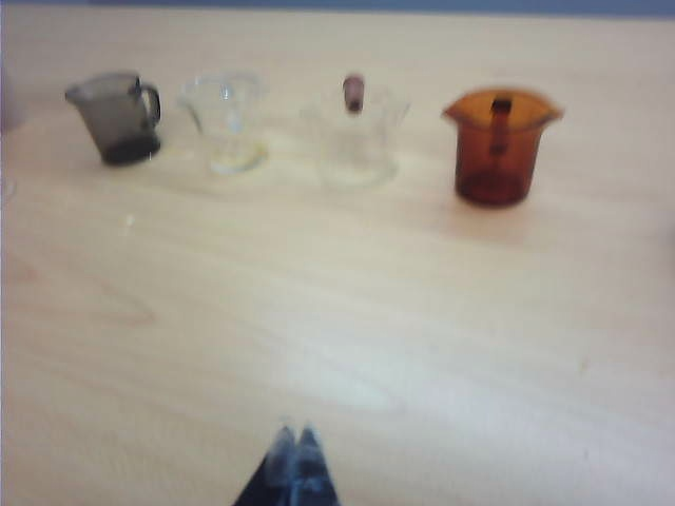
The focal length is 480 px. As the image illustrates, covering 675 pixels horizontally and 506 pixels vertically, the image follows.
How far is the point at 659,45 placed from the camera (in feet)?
1.667

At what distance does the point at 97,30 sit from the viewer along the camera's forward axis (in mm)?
763

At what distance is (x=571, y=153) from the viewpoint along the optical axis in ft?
1.199

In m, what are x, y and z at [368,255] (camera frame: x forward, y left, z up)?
(0.298, -0.016, -0.003)

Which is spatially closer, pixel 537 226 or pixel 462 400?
pixel 462 400

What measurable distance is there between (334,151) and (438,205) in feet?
0.374

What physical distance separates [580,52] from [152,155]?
44.9 cm

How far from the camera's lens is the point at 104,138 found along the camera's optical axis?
1.304ft

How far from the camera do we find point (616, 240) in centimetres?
28.8

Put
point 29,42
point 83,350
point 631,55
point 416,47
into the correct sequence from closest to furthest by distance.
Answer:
point 83,350 < point 631,55 < point 416,47 < point 29,42

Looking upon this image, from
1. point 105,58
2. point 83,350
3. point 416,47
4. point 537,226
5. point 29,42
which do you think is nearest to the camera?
point 83,350

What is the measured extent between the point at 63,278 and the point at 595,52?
54.0cm

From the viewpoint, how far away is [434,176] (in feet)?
1.179

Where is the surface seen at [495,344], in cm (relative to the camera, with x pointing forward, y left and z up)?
(24.0, -7.6, -4.6)

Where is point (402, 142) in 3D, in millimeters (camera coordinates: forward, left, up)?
(403, -49, 91)

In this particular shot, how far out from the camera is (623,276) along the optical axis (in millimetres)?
266

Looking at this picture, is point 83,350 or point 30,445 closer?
point 30,445

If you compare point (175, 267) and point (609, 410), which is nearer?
point (609, 410)

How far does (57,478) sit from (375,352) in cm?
15.2

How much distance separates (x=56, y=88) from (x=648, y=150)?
2.057 feet

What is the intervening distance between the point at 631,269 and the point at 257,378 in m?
0.212

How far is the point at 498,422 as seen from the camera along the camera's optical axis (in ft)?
0.683

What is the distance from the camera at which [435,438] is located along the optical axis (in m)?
0.205
